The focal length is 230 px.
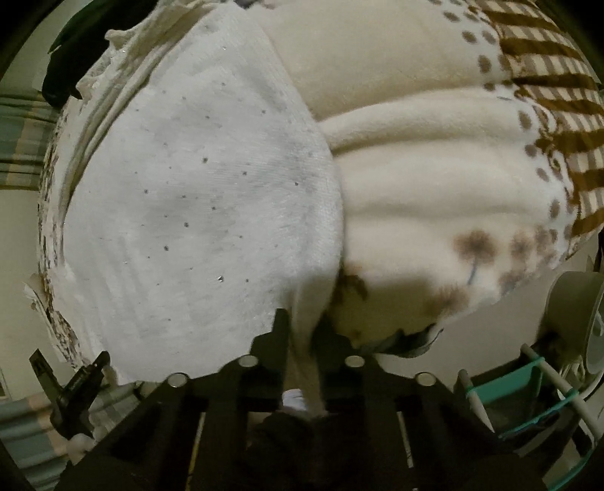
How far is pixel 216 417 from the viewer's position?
5.0 cm

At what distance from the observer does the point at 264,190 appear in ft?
0.364

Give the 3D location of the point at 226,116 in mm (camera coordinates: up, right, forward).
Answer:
(74, -40, 105)

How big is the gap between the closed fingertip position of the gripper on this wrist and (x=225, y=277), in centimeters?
5.0

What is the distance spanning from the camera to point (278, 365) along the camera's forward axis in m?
0.077

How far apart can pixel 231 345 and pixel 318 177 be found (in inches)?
4.29

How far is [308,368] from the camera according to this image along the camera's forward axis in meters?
0.100

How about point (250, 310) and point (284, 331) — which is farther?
point (250, 310)

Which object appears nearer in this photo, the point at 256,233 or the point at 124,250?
the point at 256,233

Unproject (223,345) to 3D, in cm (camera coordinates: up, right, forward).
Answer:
(-5.8, -4.9, 13.5)

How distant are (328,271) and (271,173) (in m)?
0.053

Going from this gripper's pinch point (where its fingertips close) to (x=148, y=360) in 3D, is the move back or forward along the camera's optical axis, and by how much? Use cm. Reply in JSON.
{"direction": "forward", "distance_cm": 3.4}

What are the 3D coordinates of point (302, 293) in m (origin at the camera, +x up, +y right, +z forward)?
(-0.017, 0.001, 0.103)

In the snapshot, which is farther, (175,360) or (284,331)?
(175,360)

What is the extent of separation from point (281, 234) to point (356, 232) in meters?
0.036

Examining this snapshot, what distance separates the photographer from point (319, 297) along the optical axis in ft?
0.329

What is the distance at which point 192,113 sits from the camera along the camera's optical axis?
11.0cm

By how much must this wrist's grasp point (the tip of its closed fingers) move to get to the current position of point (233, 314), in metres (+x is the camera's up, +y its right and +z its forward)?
(0.002, -0.040, 0.001)

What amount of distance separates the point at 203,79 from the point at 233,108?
0.116 ft

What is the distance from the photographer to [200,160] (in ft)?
0.377

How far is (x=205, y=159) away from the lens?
0.113 meters

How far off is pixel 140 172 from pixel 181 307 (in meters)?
0.101

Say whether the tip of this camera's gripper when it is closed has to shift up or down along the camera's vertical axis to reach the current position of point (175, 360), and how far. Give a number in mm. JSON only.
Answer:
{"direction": "down", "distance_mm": 47}

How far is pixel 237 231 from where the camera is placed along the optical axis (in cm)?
12.2

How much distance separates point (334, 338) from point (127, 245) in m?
0.170
